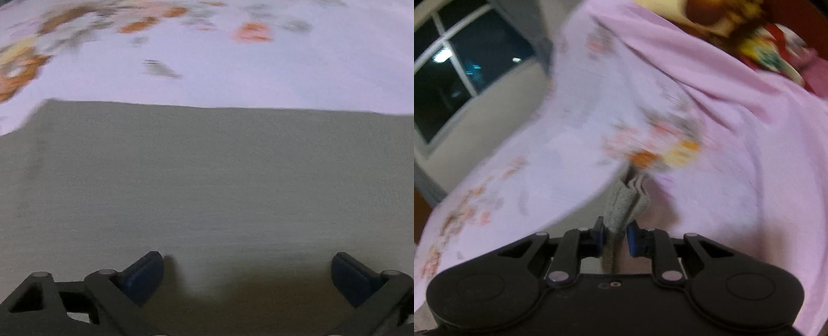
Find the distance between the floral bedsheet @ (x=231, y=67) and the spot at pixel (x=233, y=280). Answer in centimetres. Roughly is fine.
Approximately 23 cm.

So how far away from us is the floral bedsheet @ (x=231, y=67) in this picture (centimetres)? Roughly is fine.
Approximately 31 cm.

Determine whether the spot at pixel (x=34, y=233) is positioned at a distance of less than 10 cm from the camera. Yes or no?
No.

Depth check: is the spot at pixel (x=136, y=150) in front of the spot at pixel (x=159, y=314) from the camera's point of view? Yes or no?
No.

